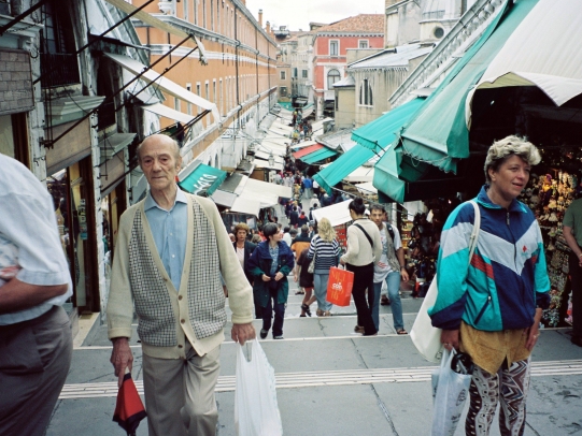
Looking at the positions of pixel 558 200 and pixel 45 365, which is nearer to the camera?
pixel 45 365

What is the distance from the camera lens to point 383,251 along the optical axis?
7455mm

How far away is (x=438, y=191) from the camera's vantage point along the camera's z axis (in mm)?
9055

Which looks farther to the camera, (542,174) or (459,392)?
(542,174)

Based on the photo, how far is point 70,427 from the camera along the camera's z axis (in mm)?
4197

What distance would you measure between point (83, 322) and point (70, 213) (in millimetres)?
1518

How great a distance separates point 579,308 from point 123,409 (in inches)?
169

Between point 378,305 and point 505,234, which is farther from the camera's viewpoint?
point 378,305

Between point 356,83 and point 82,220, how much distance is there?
29656 mm

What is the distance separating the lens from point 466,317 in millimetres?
3312

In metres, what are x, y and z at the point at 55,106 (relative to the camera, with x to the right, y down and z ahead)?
(-2.75, -1.30, 7.40)

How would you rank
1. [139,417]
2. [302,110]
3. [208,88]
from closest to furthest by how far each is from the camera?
[139,417], [208,88], [302,110]

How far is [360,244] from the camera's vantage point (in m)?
7.01

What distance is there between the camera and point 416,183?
8.84 metres

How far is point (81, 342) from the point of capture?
7.69 m

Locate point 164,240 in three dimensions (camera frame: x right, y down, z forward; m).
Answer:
(-0.68, 0.12, 3.37)

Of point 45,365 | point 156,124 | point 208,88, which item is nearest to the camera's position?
point 45,365

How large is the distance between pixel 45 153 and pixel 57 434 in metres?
3.86

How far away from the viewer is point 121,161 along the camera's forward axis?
12361mm

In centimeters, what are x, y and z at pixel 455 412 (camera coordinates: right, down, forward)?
(87, 103, 329)

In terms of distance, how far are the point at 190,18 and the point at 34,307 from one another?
2111 centimetres

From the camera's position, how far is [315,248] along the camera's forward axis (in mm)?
9243

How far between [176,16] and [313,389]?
52.3 ft
